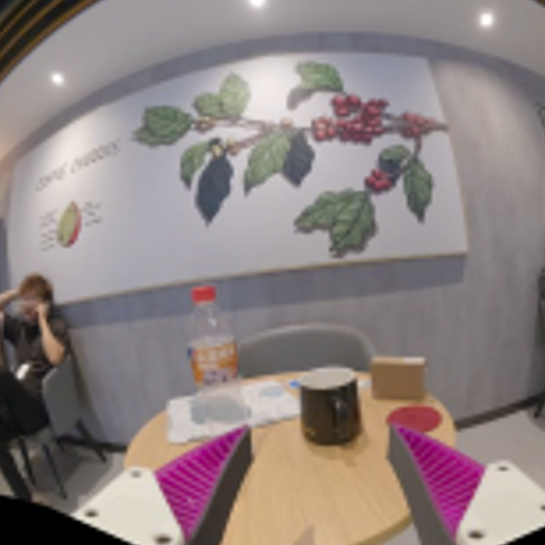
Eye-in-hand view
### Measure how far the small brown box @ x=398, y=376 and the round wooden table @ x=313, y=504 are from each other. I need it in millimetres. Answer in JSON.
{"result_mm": 306}

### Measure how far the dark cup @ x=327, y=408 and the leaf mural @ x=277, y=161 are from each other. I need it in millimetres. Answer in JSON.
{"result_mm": 1268}

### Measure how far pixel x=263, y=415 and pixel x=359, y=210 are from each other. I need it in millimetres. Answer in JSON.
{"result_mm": 1123}

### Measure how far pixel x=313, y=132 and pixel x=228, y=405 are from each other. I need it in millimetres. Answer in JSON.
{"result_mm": 1376}

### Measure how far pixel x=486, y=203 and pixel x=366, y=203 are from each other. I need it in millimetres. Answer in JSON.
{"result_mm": 713}

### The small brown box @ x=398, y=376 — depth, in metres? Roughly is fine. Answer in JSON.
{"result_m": 0.50}

